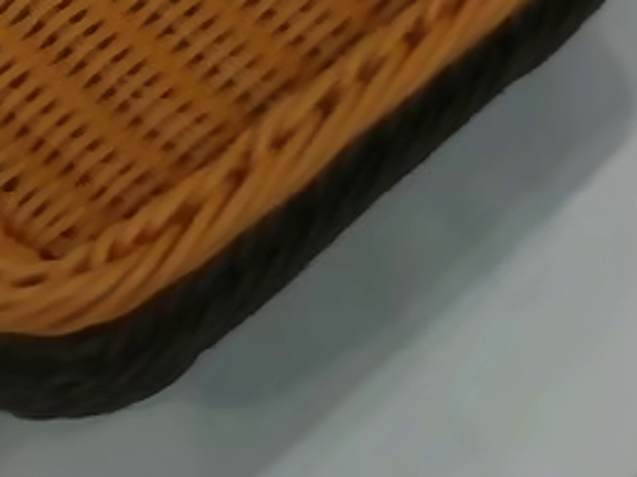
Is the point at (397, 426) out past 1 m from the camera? No
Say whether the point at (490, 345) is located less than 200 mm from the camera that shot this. No
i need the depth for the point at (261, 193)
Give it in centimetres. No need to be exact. 31 cm
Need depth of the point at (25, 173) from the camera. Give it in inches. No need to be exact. 16 in
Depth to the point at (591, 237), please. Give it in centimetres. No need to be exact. 48 cm
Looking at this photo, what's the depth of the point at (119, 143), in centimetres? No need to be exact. 41 cm
